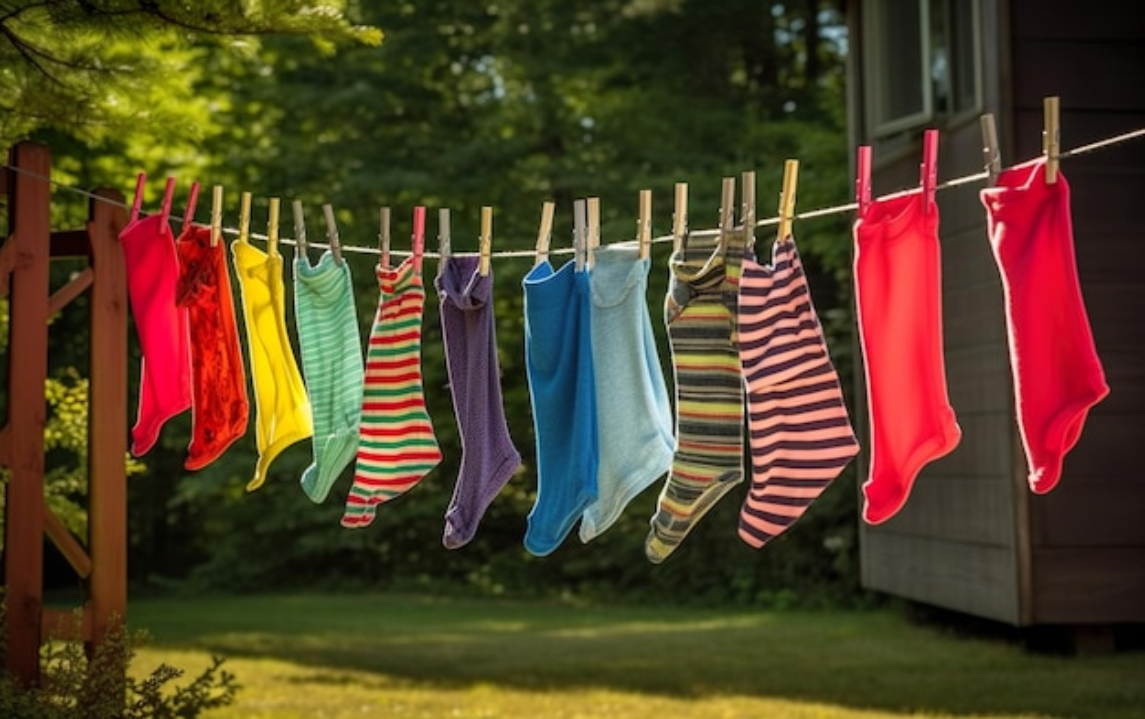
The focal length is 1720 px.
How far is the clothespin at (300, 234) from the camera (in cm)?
425.4
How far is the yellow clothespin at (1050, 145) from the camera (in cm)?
311.5
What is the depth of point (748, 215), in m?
3.62
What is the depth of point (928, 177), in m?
3.39
